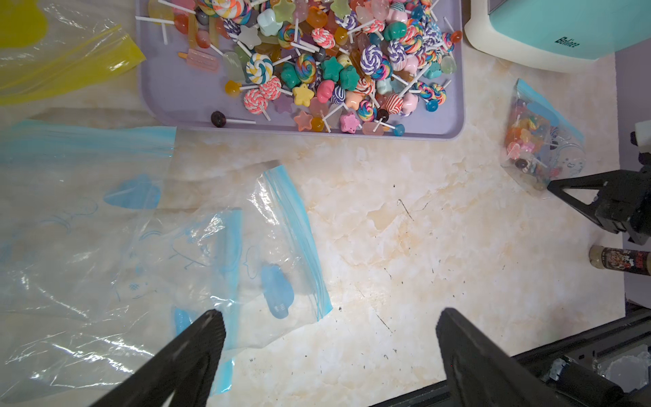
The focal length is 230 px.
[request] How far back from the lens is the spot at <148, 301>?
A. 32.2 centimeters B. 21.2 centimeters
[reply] B
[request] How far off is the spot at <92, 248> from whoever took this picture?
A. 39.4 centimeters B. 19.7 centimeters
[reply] B
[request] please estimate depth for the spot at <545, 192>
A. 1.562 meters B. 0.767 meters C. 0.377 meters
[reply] C
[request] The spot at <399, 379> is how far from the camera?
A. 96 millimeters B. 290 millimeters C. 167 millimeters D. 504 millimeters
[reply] B
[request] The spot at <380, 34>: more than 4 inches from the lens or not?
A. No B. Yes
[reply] B
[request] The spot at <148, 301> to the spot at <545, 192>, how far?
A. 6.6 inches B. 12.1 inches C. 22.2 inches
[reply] C
